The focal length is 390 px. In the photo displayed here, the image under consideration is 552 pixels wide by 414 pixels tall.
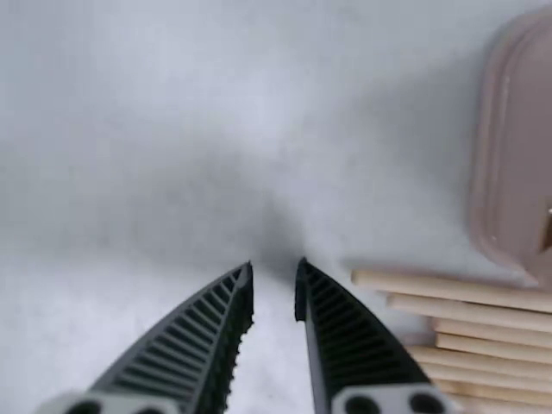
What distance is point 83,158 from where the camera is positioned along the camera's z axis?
5.08 inches

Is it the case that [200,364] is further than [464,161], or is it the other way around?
[464,161]

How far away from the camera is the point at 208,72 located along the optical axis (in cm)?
12.1

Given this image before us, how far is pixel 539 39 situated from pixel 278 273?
0.346ft

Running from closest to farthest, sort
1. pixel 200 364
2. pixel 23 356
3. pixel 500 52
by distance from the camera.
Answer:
pixel 200 364, pixel 500 52, pixel 23 356

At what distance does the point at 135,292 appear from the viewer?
0.459 feet

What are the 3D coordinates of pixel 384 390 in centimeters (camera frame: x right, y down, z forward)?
(2.0, 3.4, 7.3)

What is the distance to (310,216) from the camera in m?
0.131

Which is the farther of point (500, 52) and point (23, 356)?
point (23, 356)

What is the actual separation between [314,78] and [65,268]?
0.108 metres

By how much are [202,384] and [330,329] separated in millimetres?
33

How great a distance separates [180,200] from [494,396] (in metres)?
0.128

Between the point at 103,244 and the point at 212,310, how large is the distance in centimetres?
5.7

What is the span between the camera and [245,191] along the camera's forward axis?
0.426 feet

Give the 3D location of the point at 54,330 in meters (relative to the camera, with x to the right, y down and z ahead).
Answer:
(-0.082, 0.045, 0.144)

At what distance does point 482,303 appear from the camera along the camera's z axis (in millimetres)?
127

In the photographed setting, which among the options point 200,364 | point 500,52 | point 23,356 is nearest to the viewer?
point 200,364

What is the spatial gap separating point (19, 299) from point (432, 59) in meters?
0.161

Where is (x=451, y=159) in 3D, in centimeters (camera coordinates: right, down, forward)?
(5.4, -1.5, 12.1)

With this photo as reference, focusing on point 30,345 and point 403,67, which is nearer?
point 403,67

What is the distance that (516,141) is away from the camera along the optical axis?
120 mm

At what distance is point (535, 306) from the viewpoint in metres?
0.125

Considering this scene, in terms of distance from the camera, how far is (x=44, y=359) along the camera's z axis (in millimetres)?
147
